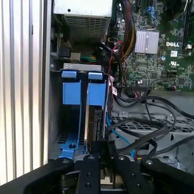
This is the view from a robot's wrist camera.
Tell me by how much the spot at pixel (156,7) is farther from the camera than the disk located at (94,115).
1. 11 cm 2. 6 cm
1
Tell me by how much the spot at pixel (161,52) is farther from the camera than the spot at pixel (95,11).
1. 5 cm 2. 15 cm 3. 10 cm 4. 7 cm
2
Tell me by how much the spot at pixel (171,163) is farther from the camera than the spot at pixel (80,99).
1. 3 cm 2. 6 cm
2
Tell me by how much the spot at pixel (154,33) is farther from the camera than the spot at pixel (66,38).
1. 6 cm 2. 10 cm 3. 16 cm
2
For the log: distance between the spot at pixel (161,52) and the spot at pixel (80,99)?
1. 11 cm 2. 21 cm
2
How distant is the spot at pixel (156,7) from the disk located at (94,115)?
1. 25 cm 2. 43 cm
1
